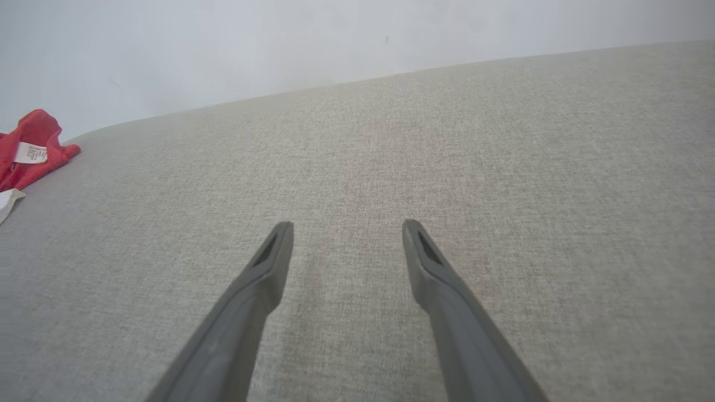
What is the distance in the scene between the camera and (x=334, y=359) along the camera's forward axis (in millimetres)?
97

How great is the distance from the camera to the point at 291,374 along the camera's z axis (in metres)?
0.097

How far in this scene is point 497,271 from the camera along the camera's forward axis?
0.106 meters

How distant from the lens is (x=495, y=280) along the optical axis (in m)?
0.104

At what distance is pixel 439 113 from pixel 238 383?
0.197 metres

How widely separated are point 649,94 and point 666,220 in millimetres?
123

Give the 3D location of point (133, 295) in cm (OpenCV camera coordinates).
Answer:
(-11.4, 3.7, 13.7)

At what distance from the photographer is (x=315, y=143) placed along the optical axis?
198mm

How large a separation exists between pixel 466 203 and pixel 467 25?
367mm

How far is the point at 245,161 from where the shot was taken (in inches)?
7.86

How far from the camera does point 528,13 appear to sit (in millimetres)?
344

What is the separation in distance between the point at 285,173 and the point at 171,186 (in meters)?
0.088

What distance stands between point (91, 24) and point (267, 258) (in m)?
0.721

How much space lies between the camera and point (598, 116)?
16.1cm

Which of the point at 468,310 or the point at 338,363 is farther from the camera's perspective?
the point at 338,363

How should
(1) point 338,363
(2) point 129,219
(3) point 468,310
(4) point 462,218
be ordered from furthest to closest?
(2) point 129,219, (4) point 462,218, (1) point 338,363, (3) point 468,310

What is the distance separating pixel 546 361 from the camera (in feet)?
0.275

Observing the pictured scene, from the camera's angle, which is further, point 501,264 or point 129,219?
point 129,219

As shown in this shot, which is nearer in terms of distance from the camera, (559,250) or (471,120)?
(559,250)

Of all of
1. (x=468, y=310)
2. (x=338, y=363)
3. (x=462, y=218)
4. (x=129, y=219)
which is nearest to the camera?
(x=468, y=310)

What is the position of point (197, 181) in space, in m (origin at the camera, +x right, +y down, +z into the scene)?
(-0.113, -0.029, 0.193)

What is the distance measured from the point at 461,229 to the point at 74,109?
93.2 cm

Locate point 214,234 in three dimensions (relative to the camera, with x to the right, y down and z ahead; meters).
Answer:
(-0.080, 0.006, 0.153)
